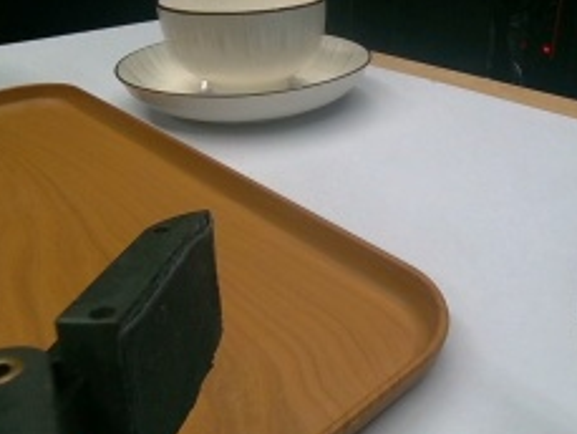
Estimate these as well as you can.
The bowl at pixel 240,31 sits 34.1 centimetres from the camera.
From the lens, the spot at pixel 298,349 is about 18.2 centimetres away.
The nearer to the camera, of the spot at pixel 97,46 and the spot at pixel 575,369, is the spot at pixel 575,369.
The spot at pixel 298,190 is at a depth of 28.4 centimetres.
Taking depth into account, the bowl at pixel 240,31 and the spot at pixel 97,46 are 27.8 centimetres apart.
